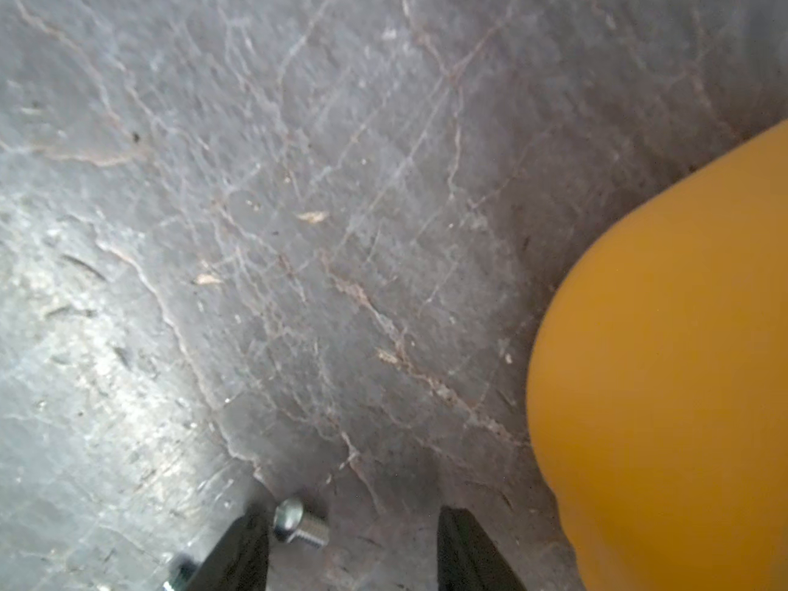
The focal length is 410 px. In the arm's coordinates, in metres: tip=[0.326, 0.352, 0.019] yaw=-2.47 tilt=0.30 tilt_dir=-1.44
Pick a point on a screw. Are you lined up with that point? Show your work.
Screw: pixel (294, 525)
Where the gripper would land: (351, 527)
Error right in the picture ~ -0.014 m
Error up in the picture ~ 0.002 m
Picture right, in the arm's axes = (cos(yaw), sin(yaw)) = (cos(-2.47), sin(-2.47)) = (-0.783, -0.622)
Picture up, in the arm's axes = (-sin(yaw), cos(yaw)) = (0.622, -0.783)
Move = error right * picture right + error up * picture up = -0.014 * (-0.783, -0.622) + 0.002 * (0.622, -0.783) = (0.012, 0.007) m
New position = tip + move = (0.326, 0.352) + (0.012, 0.007) = (0.338, 0.359) m
Length of the move = sqrt(0.012**2 + 0.007**2) = 0.014 m
Lined up (within 0.02 m)? 0.014 < 0.02, so yes
